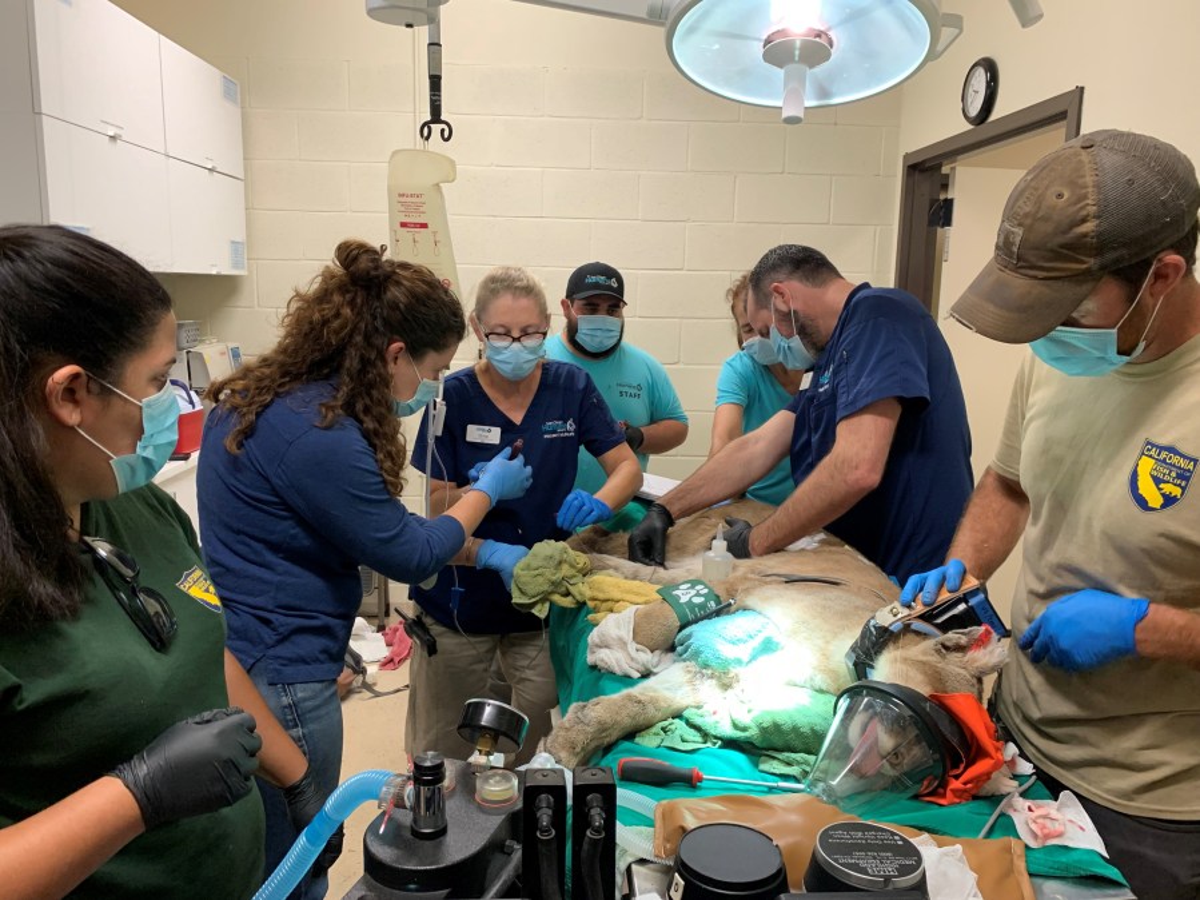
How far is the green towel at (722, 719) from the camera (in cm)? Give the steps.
Edges: (637, 734), (807, 774)
Physical size ~ 26.4 cm
Size in the image = sqrt((807 - 637)**2 + (774 - 734)**2) = 175 px
Focal length ~ 800 px
Depth = focal length * physical size / size in the image = 800 * 26.4 / 175 = 120.7 cm
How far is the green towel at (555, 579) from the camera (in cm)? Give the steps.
Edges: (513, 571), (590, 571)
Physical size ~ 16.8 cm
Size in the image = 590 - 513 = 77 px
Depth = focal length * physical size / size in the image = 800 * 16.8 / 77 = 174.5 cm
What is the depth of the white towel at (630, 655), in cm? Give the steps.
Edges: (586, 655), (673, 655)
Physical size ~ 16.0 cm
Size in the image = 673 - 586 = 87 px
Depth = focal length * physical size / size in the image = 800 * 16.0 / 87 = 147.1 cm
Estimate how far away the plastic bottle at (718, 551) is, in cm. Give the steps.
Edges: (725, 526), (701, 573)
Physical size ~ 11.8 cm
Size in the image = sqrt((725 - 701)**2 + (573 - 526)**2) = 53 px
Depth = focal length * physical size / size in the image = 800 * 11.8 / 53 = 178.1 cm
